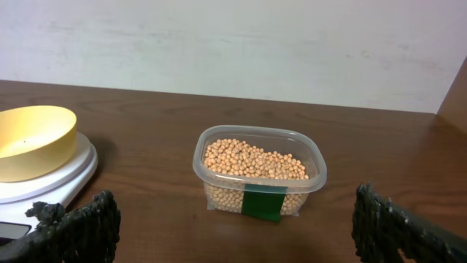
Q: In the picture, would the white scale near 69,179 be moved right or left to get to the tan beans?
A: right
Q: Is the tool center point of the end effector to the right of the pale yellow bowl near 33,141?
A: yes
